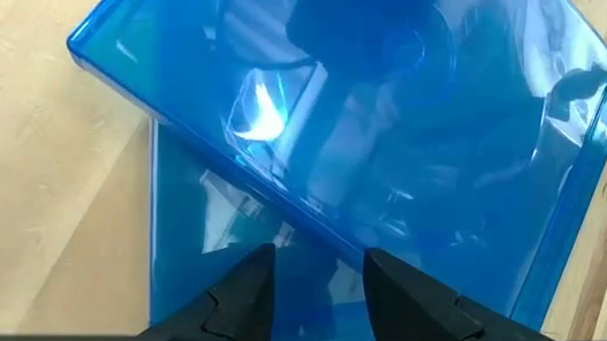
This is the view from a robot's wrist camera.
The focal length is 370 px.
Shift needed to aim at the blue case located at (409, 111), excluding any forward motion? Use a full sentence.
Along its own axes, the gripper should go toward the blue case located at (409, 111) by 34 mm to the right and 39 mm up.
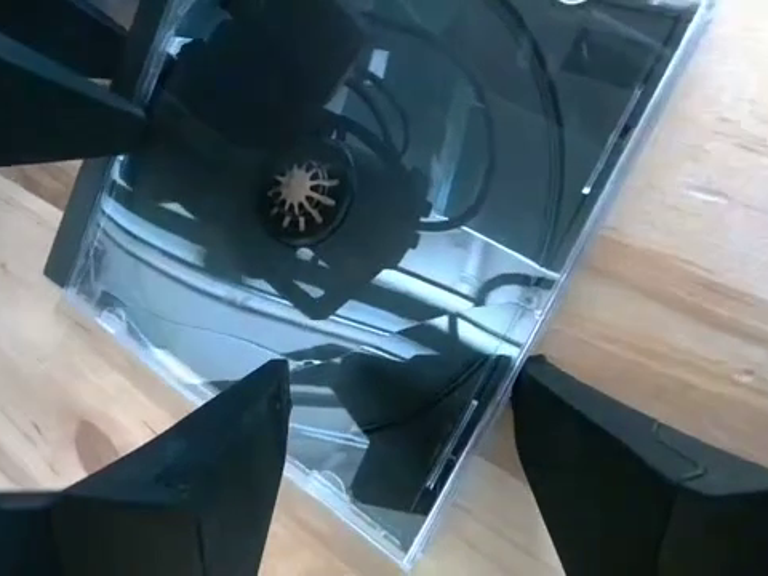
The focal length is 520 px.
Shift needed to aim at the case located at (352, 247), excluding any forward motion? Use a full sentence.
Along its own axes, the gripper should go toward the case located at (352, 247) by 11 mm to the left and 24 mm up.
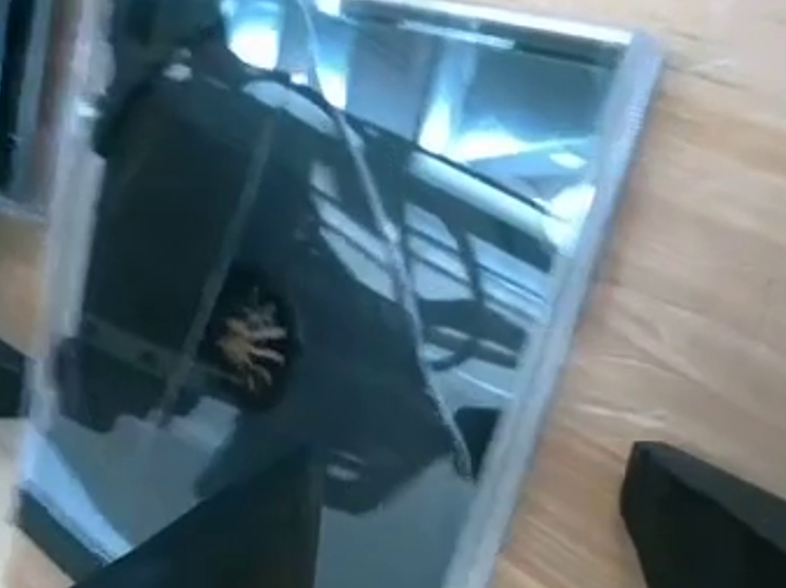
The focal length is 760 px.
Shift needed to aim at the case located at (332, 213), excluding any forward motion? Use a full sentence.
Along its own axes, the gripper should go toward the case located at (332, 213) by 25 mm to the left and 30 mm up.
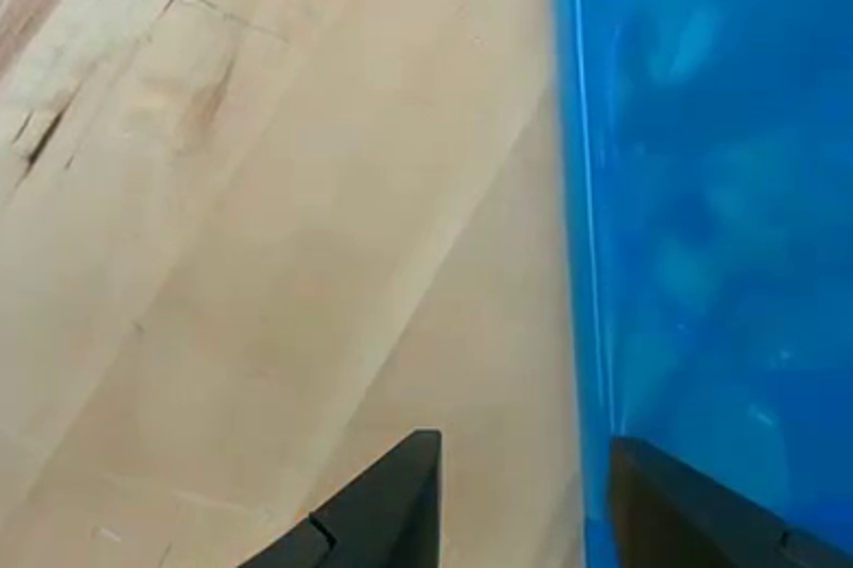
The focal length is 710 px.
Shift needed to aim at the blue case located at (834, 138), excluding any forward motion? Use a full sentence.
Along its own axes, the gripper should go toward the blue case by 70 mm to the right and 46 mm up.
